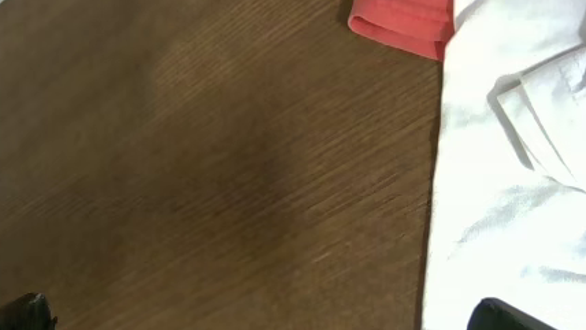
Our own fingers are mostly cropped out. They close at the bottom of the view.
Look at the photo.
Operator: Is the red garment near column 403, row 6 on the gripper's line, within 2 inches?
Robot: no
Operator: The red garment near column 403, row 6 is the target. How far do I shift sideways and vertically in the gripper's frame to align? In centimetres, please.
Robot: right by 6.5, up by 4.9
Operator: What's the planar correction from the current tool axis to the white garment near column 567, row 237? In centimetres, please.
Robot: right by 11.8, down by 2.8
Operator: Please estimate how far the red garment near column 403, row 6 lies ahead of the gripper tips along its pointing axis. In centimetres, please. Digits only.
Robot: 14.2
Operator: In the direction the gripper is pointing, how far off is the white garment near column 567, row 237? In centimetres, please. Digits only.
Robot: 7.1
